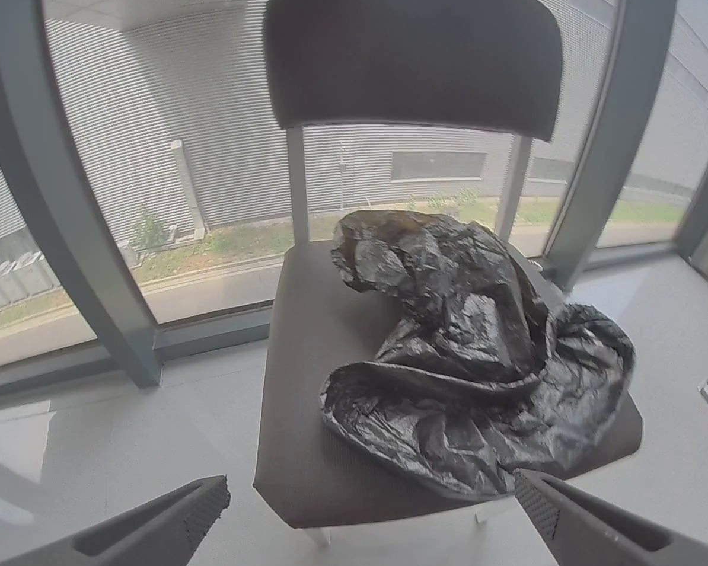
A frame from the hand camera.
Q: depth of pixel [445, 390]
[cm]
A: 21.7
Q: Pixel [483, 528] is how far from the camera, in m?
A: 0.471
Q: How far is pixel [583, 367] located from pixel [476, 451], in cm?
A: 18.1
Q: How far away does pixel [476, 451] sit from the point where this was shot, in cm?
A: 17.8
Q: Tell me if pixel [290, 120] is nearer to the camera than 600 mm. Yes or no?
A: yes
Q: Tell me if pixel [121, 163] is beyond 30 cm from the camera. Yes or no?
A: yes
